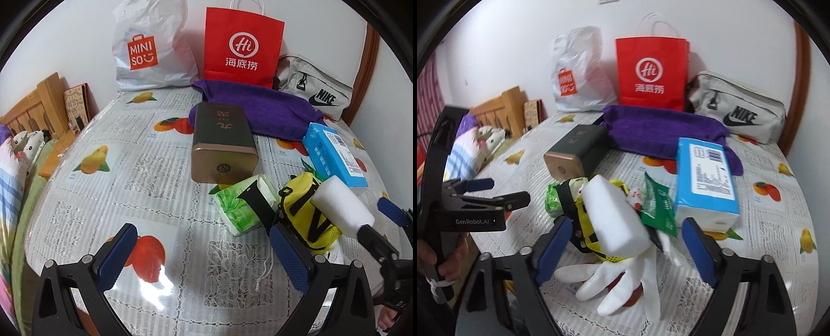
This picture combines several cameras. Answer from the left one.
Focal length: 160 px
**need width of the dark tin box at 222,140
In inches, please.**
3.0 inches.

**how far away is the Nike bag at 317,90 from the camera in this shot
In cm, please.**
36.7 centimeters.

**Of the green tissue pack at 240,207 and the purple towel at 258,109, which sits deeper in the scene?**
The purple towel.

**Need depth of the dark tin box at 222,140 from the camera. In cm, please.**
18.2 centimeters.

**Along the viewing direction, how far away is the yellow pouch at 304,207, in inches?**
6.7 inches.

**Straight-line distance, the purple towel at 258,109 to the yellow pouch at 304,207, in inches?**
11.4 inches.

